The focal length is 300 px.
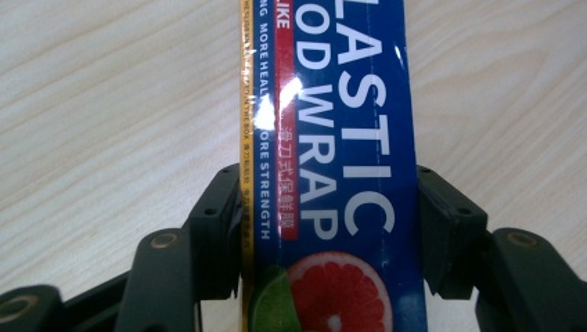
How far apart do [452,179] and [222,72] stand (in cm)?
11.8

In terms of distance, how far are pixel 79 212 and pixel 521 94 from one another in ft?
0.698

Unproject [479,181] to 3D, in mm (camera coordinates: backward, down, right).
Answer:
(-141, 7, 88)

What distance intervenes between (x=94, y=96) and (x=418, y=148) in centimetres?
15.0

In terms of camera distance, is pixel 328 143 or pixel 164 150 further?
pixel 164 150

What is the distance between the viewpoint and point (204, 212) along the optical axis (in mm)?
73

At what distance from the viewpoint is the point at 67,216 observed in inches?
4.98

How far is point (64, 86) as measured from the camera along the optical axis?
0.133m

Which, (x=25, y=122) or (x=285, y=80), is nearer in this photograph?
(x=285, y=80)

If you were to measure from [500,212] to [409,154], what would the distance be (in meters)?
0.084

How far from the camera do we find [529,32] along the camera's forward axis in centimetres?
15.3

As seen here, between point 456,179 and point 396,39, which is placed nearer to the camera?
point 396,39

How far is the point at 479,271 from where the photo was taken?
0.233ft

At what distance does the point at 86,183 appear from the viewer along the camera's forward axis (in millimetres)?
129

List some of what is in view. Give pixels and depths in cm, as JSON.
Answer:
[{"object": "box", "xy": [332, 158], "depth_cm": 8.6}]

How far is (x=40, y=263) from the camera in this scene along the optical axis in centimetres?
12.4

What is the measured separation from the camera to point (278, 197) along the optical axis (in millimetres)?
83

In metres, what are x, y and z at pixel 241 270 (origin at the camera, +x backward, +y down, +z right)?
(-0.081, 0.028, -0.014)
